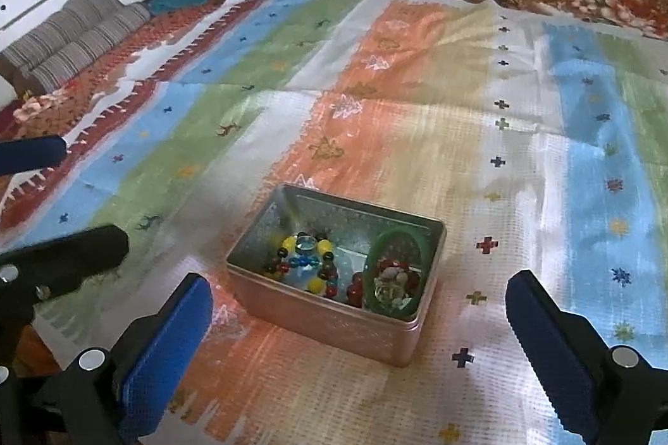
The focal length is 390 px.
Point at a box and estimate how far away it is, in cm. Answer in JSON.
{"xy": [357, 330], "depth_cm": 24.1}
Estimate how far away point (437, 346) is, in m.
0.262
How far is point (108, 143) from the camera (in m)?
0.468
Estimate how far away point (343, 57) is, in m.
0.586
